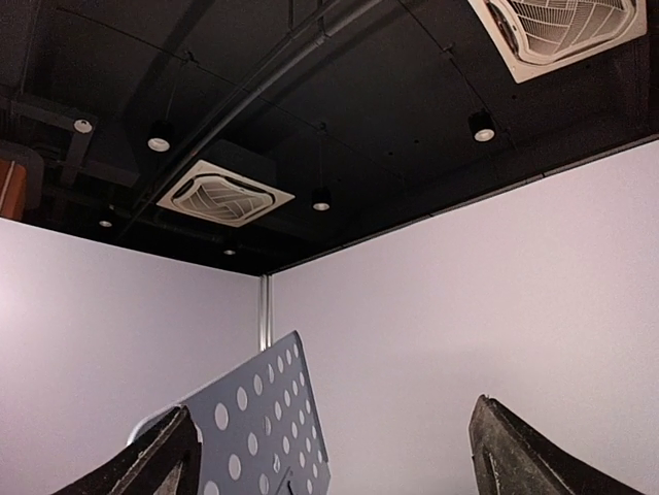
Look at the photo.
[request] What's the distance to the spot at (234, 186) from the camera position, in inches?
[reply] 106.2in
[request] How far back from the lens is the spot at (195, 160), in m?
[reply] 2.361m
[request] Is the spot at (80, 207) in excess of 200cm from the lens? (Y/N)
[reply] Y
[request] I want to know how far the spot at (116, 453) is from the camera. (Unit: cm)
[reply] 62.8cm
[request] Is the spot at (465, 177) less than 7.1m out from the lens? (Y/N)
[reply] Y
